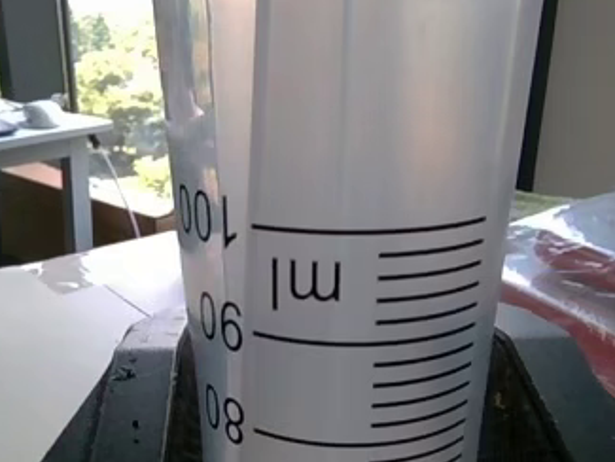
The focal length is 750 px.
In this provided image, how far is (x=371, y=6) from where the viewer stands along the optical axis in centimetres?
6.5

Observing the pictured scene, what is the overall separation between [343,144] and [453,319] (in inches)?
0.79

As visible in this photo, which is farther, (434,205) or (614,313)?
(614,313)

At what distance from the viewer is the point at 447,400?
75 millimetres

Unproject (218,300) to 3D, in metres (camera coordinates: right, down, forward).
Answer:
(-0.009, 0.007, 0.074)

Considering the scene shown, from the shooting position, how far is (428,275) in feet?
0.23

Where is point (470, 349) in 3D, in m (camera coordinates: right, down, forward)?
(0.016, 0.012, 0.075)

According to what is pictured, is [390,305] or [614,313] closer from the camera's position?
[390,305]

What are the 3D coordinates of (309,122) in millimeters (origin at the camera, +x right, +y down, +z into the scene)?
(0, -9, 66)

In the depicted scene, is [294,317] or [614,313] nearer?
[294,317]

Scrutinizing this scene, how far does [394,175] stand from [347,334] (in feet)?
0.05

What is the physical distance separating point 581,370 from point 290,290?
0.03 metres

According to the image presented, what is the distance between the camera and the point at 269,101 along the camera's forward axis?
0.07 m

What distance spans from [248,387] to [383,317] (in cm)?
1.6

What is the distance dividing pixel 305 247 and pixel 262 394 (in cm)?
1.6

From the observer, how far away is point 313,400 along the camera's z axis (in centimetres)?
7.2

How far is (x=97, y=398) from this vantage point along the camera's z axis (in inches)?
2.86

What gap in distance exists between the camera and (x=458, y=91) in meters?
0.07

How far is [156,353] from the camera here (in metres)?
0.08

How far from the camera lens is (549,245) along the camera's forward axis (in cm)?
39.5
